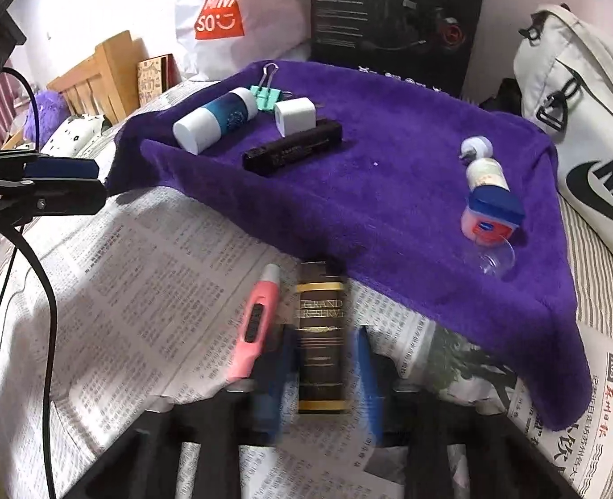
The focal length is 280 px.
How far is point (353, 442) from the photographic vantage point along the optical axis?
0.095 m

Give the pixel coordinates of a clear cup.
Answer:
[495, 257]

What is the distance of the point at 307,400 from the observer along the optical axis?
102mm

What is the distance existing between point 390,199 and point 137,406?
19.1 centimetres

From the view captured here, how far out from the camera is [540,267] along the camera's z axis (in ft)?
0.369

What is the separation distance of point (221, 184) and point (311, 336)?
3.84 inches

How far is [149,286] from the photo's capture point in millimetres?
146

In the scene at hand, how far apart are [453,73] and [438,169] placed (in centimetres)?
16.8

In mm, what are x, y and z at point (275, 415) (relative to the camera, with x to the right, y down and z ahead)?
(-10, 47, 68)

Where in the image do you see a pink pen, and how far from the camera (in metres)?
(256, 319), 0.118 metres

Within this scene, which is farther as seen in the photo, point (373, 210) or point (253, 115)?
point (253, 115)

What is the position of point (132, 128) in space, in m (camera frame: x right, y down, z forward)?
(-0.145, -0.101, 0.178)

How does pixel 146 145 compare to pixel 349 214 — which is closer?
pixel 349 214

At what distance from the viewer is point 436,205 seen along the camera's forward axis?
167mm

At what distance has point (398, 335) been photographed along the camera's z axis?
123 millimetres

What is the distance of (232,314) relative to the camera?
13.5cm

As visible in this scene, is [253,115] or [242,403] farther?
[253,115]

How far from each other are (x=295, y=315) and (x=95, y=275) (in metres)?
0.147

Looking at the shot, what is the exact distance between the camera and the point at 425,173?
187mm
